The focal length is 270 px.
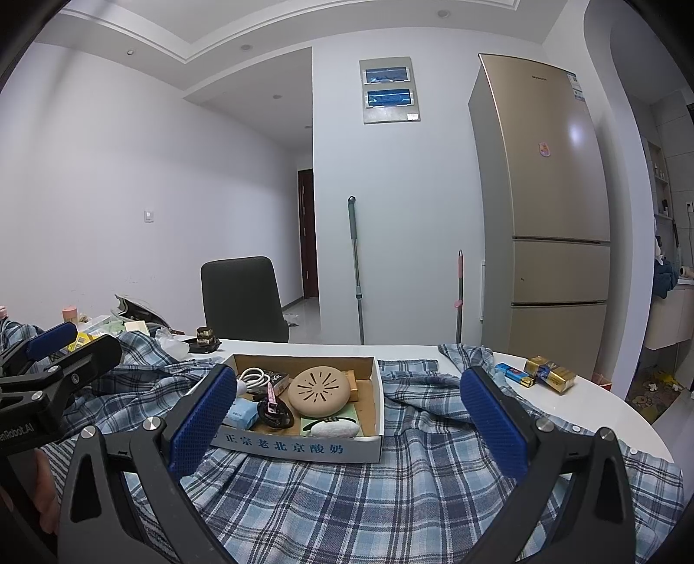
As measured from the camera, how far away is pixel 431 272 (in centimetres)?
140.4

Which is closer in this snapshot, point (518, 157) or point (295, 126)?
point (518, 157)

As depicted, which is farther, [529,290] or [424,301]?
[424,301]

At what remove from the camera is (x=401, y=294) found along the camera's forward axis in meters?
1.466

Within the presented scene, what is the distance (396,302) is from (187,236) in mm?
1821

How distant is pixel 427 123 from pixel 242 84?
1691mm

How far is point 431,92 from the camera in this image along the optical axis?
119.8 centimetres

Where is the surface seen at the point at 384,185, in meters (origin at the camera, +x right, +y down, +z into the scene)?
(0.218, -0.578, 1.387)

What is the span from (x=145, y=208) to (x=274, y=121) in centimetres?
195.0

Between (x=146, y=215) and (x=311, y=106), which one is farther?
(x=311, y=106)

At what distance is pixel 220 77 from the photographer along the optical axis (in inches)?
59.21

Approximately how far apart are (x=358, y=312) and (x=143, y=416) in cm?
132.2

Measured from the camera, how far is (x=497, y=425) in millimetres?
70

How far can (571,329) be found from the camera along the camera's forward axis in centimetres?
79.3

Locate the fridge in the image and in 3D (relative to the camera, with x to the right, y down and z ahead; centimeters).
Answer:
(551, 208), at (77.6, -30.5, 75.1)

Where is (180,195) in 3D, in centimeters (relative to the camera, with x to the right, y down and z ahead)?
(-141.2, -80.2, 186.5)

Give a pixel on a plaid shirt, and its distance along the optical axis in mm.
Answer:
(347, 499), 184 mm

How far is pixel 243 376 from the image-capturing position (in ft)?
1.147

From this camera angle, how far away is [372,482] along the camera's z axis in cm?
20.4
